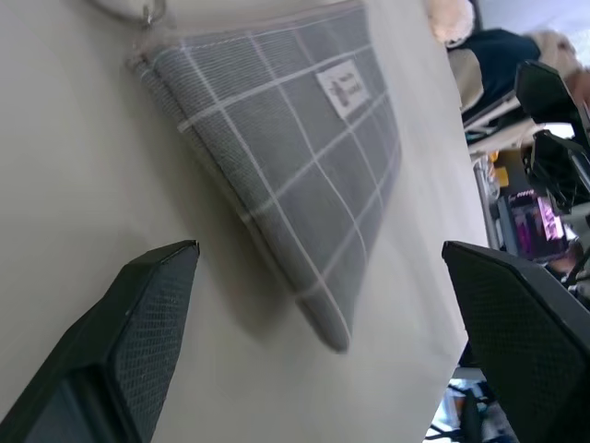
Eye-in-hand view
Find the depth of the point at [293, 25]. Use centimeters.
15.9 centimeters.
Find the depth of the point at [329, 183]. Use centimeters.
14.9 centimeters.
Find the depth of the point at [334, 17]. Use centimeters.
20.1 centimeters.
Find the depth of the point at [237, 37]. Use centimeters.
11.9 centimeters.
